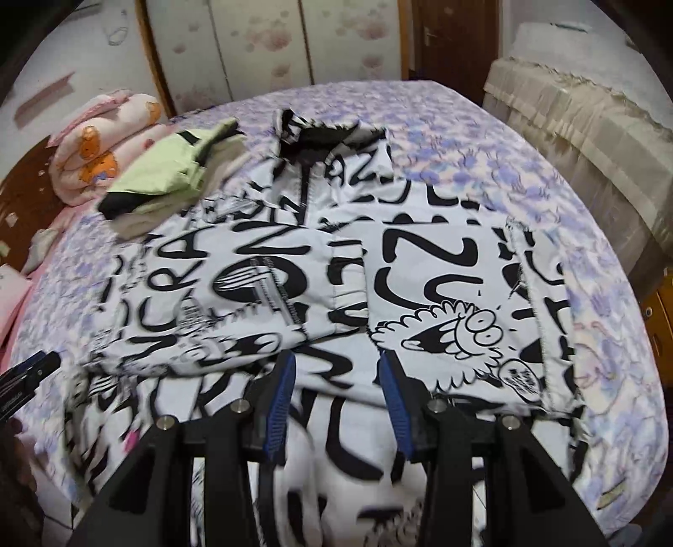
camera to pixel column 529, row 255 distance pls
approx. 24.5 centimetres
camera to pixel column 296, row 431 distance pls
approx. 17.9 centimetres
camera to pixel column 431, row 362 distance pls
approx. 20.0 centimetres
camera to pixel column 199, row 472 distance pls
approx. 14.1 centimetres
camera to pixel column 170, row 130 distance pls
approx. 104.2 centimetres
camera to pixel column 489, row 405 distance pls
approx. 16.9 centimetres
